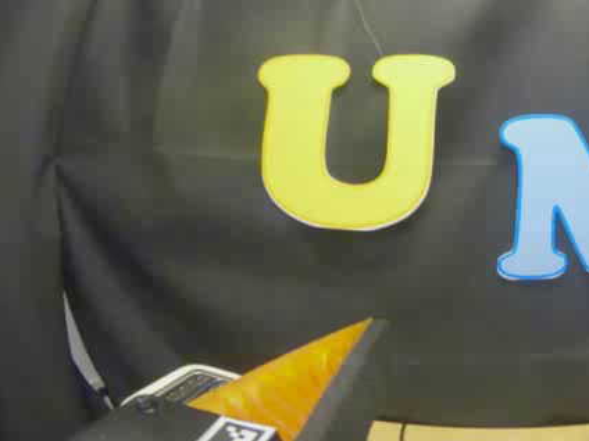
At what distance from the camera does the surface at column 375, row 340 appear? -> Maybe 15.2 centimeters.
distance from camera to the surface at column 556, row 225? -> Somewhere near 60.9 centimeters.
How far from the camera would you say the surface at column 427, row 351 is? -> Close to 72.7 centimeters.
